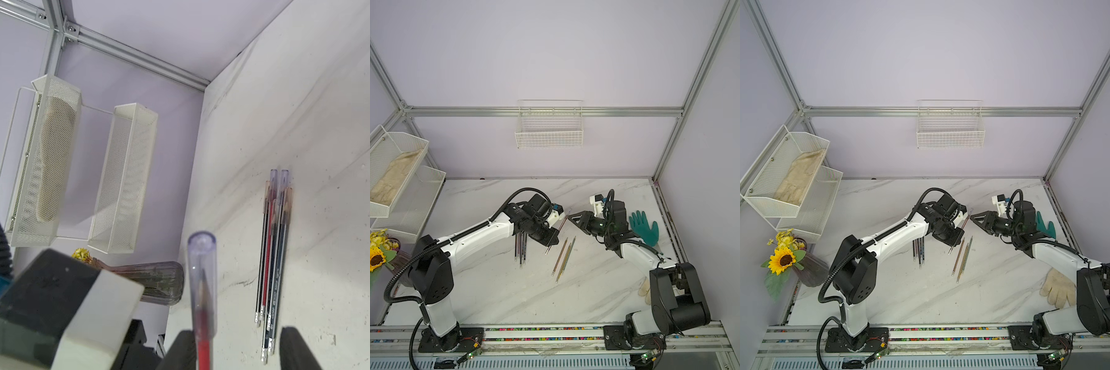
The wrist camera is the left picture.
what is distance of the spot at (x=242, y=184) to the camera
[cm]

~47.2 cm

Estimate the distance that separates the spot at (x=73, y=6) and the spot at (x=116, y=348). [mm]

~755 mm

